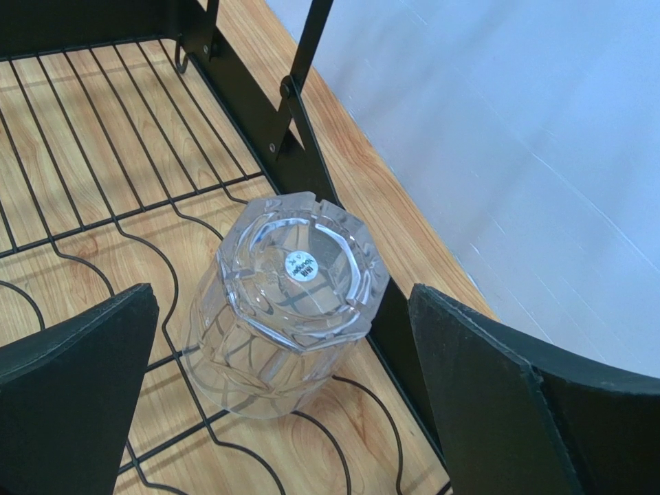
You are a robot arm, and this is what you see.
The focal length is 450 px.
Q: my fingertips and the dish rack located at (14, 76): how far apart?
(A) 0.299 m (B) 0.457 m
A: (A)
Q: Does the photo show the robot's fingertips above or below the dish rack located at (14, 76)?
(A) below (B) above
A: (A)
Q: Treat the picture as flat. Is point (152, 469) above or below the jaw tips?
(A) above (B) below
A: (B)
